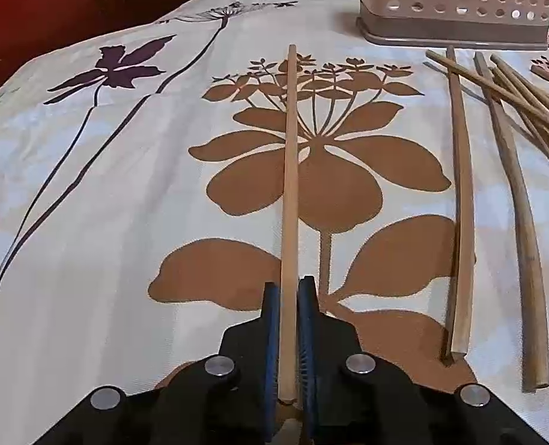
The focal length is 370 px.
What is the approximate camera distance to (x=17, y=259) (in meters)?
0.159

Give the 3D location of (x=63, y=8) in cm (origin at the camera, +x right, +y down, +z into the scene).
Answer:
(-40.7, -39.8, 52.7)

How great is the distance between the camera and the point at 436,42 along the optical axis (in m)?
0.247

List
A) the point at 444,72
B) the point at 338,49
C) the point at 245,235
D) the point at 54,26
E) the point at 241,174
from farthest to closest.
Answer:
the point at 54,26, the point at 338,49, the point at 444,72, the point at 241,174, the point at 245,235

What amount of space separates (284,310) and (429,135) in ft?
0.402

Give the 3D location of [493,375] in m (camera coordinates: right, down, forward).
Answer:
(0.074, 0.054, 0.102)

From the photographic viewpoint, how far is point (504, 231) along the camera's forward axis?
0.136m

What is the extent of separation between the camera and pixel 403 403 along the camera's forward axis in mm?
69

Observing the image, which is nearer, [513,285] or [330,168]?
[513,285]

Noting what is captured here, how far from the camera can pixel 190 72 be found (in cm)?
25.6

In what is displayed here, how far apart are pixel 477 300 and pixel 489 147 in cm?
9.4

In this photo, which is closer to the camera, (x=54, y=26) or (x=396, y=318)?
(x=396, y=318)

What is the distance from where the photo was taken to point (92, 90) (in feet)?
0.874

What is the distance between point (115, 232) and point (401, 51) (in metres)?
0.234

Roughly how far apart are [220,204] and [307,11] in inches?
10.22

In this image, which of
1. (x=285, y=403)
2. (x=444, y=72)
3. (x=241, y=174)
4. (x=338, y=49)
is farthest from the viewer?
(x=338, y=49)

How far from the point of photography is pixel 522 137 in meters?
0.172

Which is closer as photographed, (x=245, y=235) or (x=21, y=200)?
(x=245, y=235)

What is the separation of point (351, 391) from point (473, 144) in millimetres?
152

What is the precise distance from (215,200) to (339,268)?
66 mm

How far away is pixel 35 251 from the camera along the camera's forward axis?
16.1cm

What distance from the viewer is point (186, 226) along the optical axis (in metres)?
0.160

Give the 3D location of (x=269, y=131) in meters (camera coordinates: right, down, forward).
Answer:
(-0.003, -0.050, 0.197)
